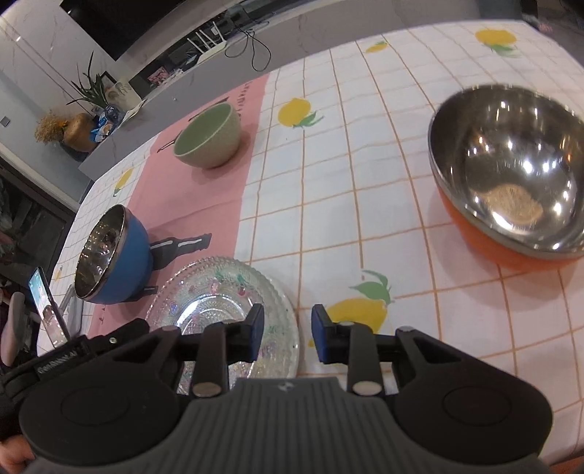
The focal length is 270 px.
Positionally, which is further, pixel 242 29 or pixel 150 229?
pixel 242 29

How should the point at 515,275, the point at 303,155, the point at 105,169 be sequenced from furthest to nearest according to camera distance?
the point at 105,169 → the point at 303,155 → the point at 515,275

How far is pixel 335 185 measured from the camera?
0.230 m

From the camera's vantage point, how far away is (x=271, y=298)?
0.183 metres

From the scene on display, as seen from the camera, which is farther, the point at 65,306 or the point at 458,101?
the point at 65,306

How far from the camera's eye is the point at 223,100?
0.440 m

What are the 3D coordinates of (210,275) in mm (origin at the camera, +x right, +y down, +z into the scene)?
(-62, 23, 219)

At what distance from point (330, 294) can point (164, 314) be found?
0.147m

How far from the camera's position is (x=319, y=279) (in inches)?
7.74

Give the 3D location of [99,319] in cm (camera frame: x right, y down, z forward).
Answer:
(-27.0, 10.4, 32.1)

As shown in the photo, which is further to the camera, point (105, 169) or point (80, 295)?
point (105, 169)

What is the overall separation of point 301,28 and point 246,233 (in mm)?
1296

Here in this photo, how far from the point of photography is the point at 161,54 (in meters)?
1.313

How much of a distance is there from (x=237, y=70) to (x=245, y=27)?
295mm

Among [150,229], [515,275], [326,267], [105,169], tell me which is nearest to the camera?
[515,275]

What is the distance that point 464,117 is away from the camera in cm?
13.6

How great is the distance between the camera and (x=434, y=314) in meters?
0.148

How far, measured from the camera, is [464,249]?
0.154 metres

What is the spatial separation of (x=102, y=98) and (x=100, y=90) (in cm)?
6.7

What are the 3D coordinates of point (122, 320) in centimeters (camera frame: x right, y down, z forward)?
(-20.6, 9.1, 29.2)

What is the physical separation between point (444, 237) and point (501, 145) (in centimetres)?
7.7

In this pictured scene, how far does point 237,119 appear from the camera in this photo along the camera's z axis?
29.9cm

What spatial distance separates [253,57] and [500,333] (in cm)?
148.9
